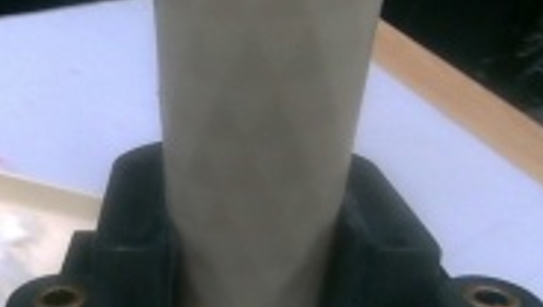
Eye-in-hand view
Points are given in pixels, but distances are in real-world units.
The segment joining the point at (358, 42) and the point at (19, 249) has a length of 22 cm.
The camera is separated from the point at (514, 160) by 45 cm.
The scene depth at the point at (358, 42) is 7 cm.
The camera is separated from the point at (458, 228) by 35 cm.
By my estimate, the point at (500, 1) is 146 cm from the camera.
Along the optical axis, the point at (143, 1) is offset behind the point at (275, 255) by 37 cm.
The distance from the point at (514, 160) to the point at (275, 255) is 40 cm.
